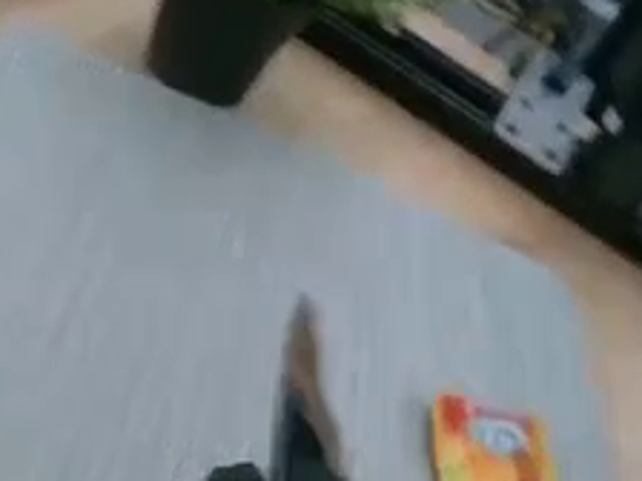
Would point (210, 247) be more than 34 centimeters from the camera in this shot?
yes

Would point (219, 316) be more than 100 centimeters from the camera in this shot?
no

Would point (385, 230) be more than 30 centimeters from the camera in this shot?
yes

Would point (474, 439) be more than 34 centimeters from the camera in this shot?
yes

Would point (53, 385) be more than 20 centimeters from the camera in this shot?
yes

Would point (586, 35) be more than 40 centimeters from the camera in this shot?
yes

